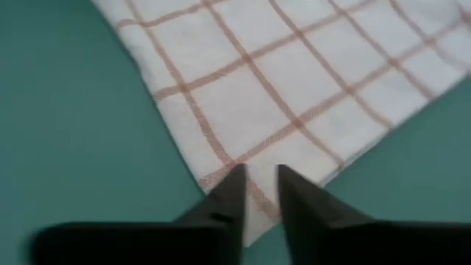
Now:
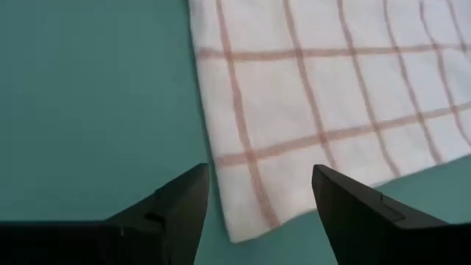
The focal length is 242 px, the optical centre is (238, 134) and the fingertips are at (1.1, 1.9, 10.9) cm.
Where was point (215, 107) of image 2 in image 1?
[185, 138]
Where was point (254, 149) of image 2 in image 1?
[234, 159]
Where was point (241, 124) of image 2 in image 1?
[215, 143]
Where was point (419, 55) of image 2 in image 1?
[371, 7]
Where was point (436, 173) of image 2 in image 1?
[434, 110]
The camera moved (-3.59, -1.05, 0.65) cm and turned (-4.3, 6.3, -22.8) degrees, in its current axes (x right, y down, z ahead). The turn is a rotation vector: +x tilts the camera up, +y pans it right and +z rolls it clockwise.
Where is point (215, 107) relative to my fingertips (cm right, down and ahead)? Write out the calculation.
In image 1: (185, 138)
Lens distortion: small
Without the rotation = (185, 138) rotated by (4.3, -6.3, 22.8) degrees = (163, 93)
Shift in x = 163 − 215 = -52 px
Pixels from centre = 163 − 238 = -75 px
Depth = (focal length × move right − pixels from centre × move ahead) ÷ shift = (242 × (-3.59) − (-75) × 0.65) ÷ (-52) = (-868.78 − (-48.75)) ÷ (-52) = -820.03 ÷ (-52) = 15.8 cm
Right of the camera = (x − centre x) × depth ÷ focal length = (215 − 238) × 15.8 ÷ 242 = -1.5 cm
Down from the camera = (y − centre y) × depth ÷ focal length = (107 − 134) × 15.8 ÷ 242 = -1.8 cm
Offset = (right, down, depth) − fingertips = (-1.5, -1.8, 15.8) − (1.1, 1.9, 10.9) = (-2.6, -3.7, 4.9) cm
Between the fingers? no
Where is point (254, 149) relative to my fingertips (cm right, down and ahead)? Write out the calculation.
In image 1: (234, 159)
Lens distortion: small
Without the rotation = (234, 159) rotated by (4.3, -6.3, 22.8) degrees = (202, 133)
Shift in x = 202 − 254 = -52 px
Pixels from centre = 202 − 238 = -36 px
Depth = (focal length × move right − pixels from centre × move ahead) ÷ shift = (242 × (-3.59) − (-36) × 0.65) ÷ (-52) = (-868.78 − (-23.4)) ÷ (-52) = -845.38 ÷ (-52) = 16.3 cm
Right of the camera = (x − centre x) × depth ÷ focal length = (254 − 238) × 16.3 ÷ 242 = 1.1 cm
Down from the camera = (y − centre y) × depth ÷ focal length = (149 − 134) × 16.3 ÷ 242 = 1.0 cm
Offset = (right, down, depth) − fingertips = (1.1, 1.0, 16.3) − (1.1, 1.9, 10.9) = (0.0, -0.9, 5.4) cm
Between the fingers? no
